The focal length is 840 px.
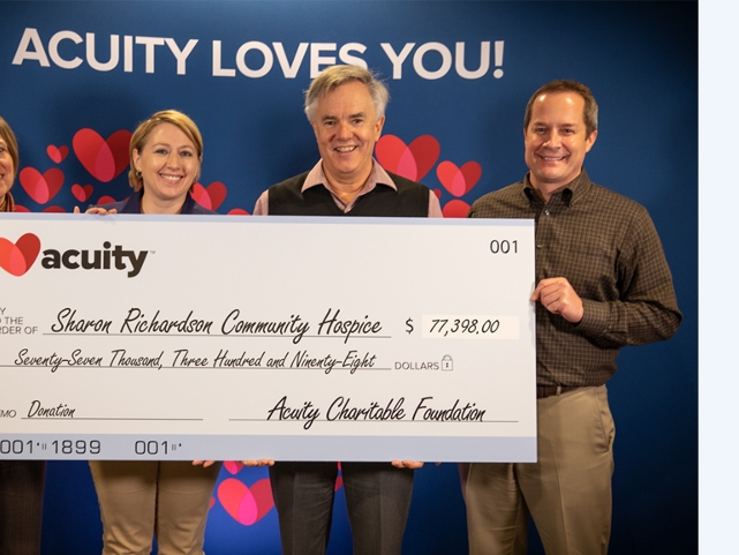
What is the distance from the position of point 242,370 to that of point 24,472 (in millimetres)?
762

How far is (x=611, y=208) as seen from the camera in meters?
2.51

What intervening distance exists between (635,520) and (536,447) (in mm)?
1118

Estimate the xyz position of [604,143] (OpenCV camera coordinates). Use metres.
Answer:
(0.87, -0.50, 3.21)

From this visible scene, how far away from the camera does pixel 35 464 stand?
246cm

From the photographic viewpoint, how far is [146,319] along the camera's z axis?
2.33 m

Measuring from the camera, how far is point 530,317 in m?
2.43

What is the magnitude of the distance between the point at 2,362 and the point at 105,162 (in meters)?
1.00

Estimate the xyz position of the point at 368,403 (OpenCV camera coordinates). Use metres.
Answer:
(0.00, 0.36, 2.41)

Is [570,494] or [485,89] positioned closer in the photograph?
[570,494]

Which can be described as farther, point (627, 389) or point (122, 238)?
point (627, 389)

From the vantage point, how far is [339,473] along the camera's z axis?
126 inches

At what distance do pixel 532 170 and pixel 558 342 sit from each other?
51 cm

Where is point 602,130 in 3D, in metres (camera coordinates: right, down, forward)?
(0.86, -0.54, 3.22)

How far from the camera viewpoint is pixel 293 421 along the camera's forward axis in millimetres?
2377

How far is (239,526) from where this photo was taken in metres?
3.19

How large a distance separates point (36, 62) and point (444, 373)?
6.09ft

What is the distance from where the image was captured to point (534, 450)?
2.44 m

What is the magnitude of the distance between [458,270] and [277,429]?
69 cm

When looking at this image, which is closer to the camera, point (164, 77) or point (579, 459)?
point (579, 459)

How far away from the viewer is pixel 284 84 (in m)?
3.10
